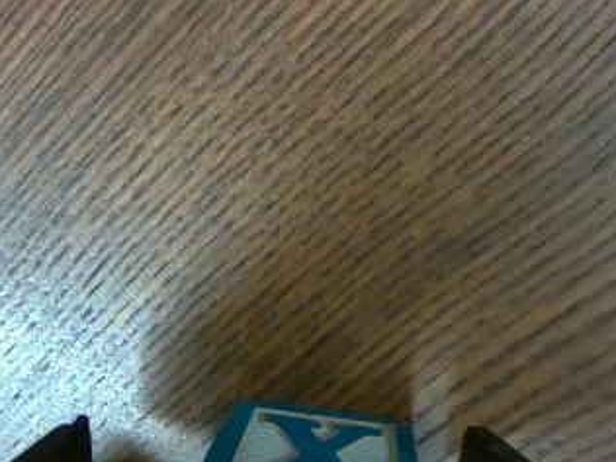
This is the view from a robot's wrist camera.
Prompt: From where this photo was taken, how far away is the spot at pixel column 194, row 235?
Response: approximately 102 mm

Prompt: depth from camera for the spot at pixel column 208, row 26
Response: approximately 96 mm

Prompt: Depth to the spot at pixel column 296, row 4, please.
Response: approximately 93 mm

